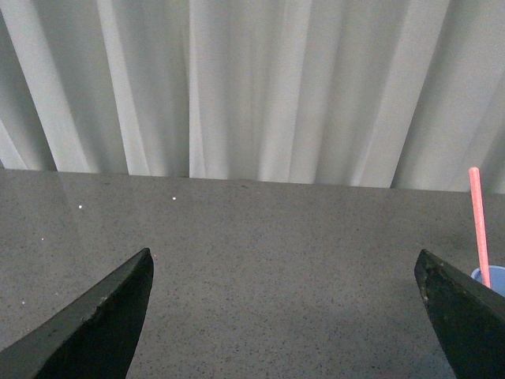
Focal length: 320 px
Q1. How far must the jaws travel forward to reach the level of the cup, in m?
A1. about 0.174 meters

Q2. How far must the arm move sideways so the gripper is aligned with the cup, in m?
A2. right by 0.259 meters

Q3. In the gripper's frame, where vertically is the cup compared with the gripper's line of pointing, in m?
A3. down by 0.174 meters

